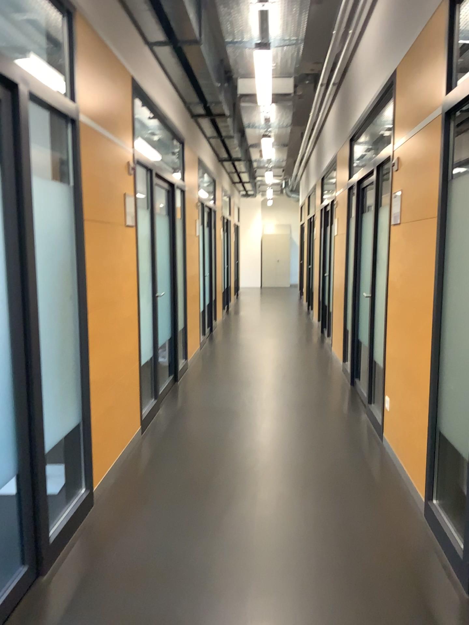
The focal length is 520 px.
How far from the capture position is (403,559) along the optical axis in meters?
2.39

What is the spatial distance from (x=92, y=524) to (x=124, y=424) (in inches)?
38.7

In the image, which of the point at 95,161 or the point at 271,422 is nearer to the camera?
the point at 95,161

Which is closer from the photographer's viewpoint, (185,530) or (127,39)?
(185,530)

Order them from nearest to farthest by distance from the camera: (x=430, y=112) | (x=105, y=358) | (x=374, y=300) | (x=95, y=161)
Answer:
(x=430, y=112), (x=95, y=161), (x=105, y=358), (x=374, y=300)

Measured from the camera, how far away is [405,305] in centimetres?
311

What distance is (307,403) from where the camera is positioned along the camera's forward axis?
15.7 ft

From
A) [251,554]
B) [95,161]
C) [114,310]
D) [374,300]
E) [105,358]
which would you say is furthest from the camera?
[374,300]

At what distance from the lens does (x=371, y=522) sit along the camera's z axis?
270cm

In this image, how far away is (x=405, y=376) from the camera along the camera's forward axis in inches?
123

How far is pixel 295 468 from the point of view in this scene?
3.37m

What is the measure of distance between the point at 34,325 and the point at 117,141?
1666mm

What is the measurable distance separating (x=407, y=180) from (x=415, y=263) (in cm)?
53

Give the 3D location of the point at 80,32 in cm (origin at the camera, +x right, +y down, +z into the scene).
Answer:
(-79, -142, 266)

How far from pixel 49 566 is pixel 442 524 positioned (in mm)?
1831

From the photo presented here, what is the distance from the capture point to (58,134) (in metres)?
2.49

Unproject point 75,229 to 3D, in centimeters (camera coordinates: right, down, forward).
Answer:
(-83, -42, 270)

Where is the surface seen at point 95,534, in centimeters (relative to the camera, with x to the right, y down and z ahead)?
(-71, 113, 263)

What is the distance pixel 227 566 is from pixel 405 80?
9.40 feet

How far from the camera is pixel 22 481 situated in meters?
2.15

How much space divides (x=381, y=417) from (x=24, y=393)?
2622mm

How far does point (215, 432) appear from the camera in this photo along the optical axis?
4.05 meters

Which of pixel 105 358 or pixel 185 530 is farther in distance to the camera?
pixel 105 358
